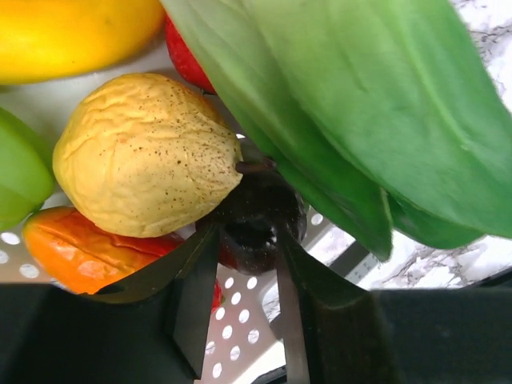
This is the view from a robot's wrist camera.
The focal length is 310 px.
<question>How far is the lemon displaced sideways from the gripper fingers?
A: left: 3.3cm
B: right: 3.3cm</question>
<answer>A</answer>
